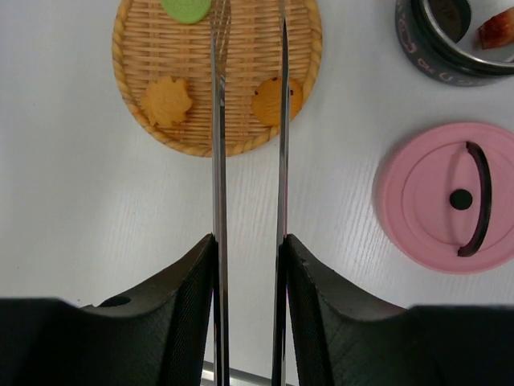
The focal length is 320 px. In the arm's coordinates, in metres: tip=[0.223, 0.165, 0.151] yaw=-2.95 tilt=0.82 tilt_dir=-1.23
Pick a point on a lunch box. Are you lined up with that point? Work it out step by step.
Lunch box: pixel (438, 60)
Where the gripper would land, going straight down: (274, 207)
Gap right in the picture ≈ 0.115 m
Gap up in the picture ≈ 0.110 m
Picture right, in the arm's axes = (cos(yaw), sin(yaw)) = (cos(-2.95), sin(-2.95)) = (-0.982, -0.190)
Picture up, in the arm's axes = (-sin(yaw), cos(yaw)) = (0.190, -0.982)
Move = gap right × picture right + gap up × picture up = 0.115 × (-0.982, -0.190) + 0.110 × (0.190, -0.982) = (-0.092, -0.130) m
Goal = tip + move = (0.223, 0.165) + (-0.092, -0.130) = (0.131, 0.035) m
Distance to move = √((-0.092)² + (-0.130)²) = 0.159 m
Lined up (within 0.02 m)? 0.159 ≥ 0.02, so no
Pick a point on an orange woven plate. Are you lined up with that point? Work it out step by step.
Orange woven plate: pixel (145, 49)
Where the gripper would land, going straight down: (274, 207)
Gap right in the picture ≈ -0.114 m
Gap up in the picture ≈ 0.138 m
Picture right, in the arm's axes = (cos(yaw), sin(yaw)) = (cos(-2.95), sin(-2.95)) = (-0.982, -0.190)
Picture up, in the arm's axes = (-sin(yaw), cos(yaw)) = (0.190, -0.982)
Move = gap right × picture right + gap up × picture up = -0.114 × (-0.982, -0.190) + 0.138 × (0.190, -0.982) = (0.138, -0.114) m
Goal = tip + move = (0.223, 0.165) + (0.138, -0.114) = (0.361, 0.051) m
Distance to move = √(0.138² + (-0.114)²) = 0.179 m
Lined up (within 0.02 m)? 0.179 ≥ 0.02, so no
